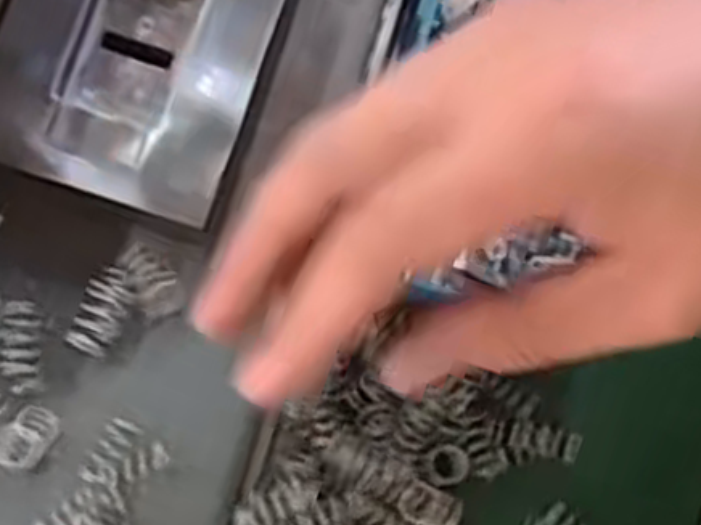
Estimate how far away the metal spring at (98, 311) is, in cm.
31.5
